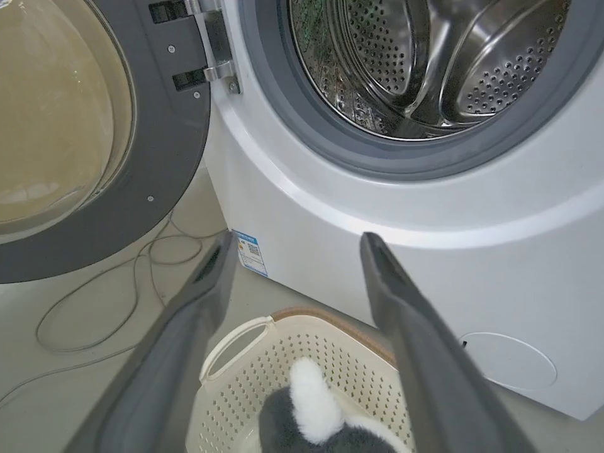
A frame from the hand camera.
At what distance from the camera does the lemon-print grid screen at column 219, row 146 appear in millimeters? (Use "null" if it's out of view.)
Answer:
null
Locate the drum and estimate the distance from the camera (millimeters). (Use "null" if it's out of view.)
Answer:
column 413, row 63, 624 mm
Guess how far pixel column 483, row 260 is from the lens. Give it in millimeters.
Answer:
~339 mm
